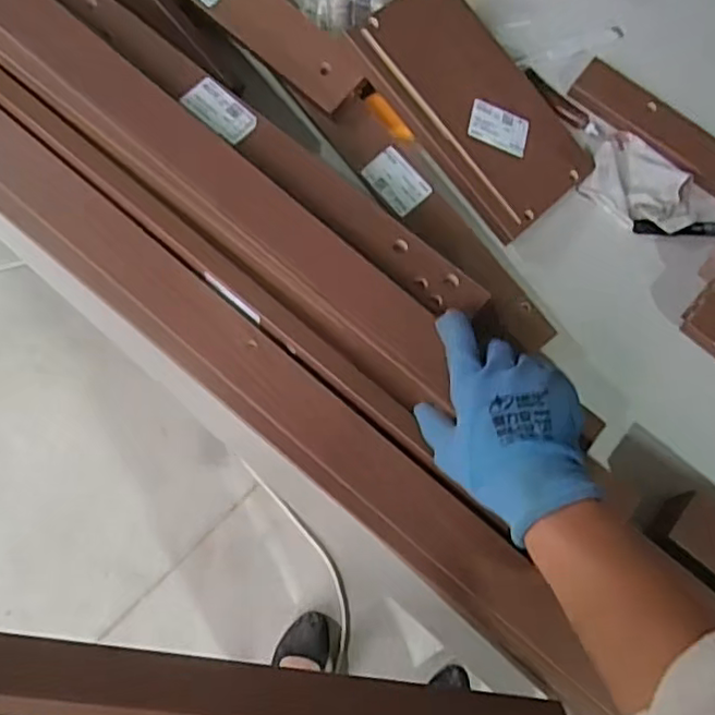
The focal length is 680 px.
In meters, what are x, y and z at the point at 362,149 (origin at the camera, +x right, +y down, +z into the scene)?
(0.005, -0.200, 0.657)

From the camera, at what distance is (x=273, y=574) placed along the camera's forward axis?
4.389 ft

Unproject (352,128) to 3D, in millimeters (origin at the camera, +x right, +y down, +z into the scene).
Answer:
(-4, -220, 654)

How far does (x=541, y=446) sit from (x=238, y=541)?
103.7cm

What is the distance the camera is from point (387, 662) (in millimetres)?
1301

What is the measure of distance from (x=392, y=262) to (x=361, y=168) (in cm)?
15.8

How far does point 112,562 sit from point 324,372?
0.980 metres

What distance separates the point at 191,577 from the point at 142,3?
1032 mm

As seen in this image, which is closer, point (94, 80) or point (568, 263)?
point (94, 80)

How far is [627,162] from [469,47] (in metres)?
0.204

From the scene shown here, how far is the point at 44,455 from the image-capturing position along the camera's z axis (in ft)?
4.510

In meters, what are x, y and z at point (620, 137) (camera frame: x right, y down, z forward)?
(0.280, -0.234, 0.712)

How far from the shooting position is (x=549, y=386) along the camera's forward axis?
18.13 inches

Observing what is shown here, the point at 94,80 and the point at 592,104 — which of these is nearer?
the point at 94,80

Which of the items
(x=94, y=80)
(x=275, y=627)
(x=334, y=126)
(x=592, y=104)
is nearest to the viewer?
(x=94, y=80)

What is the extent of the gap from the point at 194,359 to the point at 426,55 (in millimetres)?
371

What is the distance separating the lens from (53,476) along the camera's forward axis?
135.6 centimetres

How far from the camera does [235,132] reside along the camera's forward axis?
0.570 meters

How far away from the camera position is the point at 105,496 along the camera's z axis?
135.1 centimetres

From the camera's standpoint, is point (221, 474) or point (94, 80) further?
point (221, 474)

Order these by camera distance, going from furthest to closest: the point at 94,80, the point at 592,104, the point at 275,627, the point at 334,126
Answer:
1. the point at 275,627
2. the point at 592,104
3. the point at 334,126
4. the point at 94,80

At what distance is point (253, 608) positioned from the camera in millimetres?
1328

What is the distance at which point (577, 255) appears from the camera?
2.244ft
